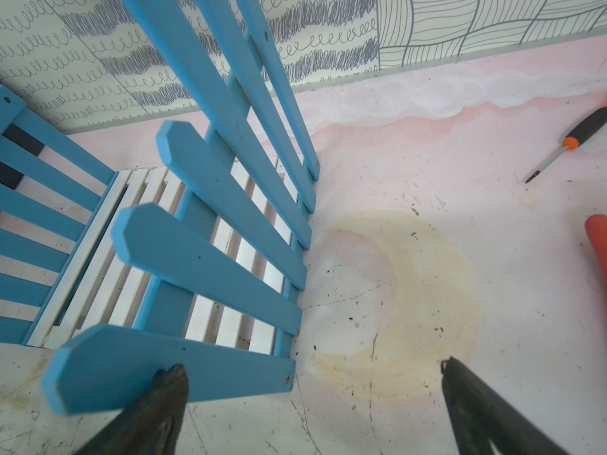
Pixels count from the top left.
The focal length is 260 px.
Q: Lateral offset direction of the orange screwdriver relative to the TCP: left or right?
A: right
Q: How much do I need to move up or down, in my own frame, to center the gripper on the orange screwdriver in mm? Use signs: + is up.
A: 61
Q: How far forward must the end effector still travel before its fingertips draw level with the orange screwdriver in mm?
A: 172
